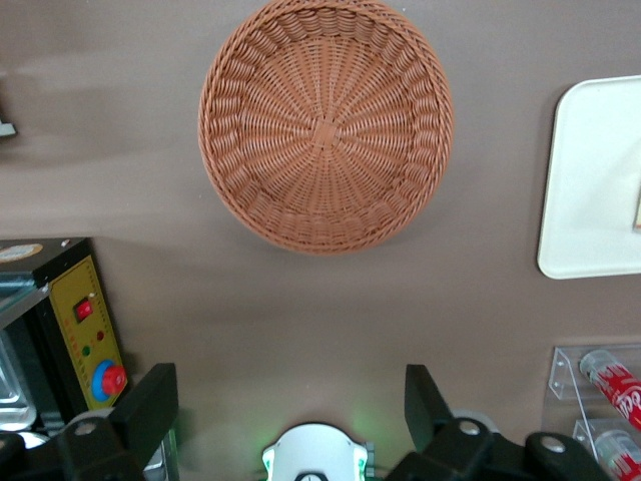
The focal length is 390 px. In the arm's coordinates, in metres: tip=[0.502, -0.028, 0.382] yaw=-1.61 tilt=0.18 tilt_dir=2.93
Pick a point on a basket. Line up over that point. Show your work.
Basket: pixel (326, 112)
Spot straight below the gripper: (320, 189)
Error right in the picture: about 0.007 m
Error up in the picture: about 0.096 m
Picture right, in the arm's axes = (cos(yaw), sin(yaw)) = (cos(-1.61), sin(-1.61)) = (-0.039, -0.999)
Picture up, in the arm's axes = (-sin(yaw), cos(yaw)) = (0.999, -0.039)
Move = error right * picture right + error up * picture up = 0.007 * (-0.039, -0.999) + 0.096 * (0.999, -0.039) = (0.096, -0.011) m
New position = tip + move = (0.502, -0.028) + (0.096, -0.011) = (0.598, -0.039) m
Distance to move = sqrt(0.096^2 + (-0.011)^2) = 0.097 m
Lined up before the move (within 0.02 m)? 0.097 >= 0.02, so no
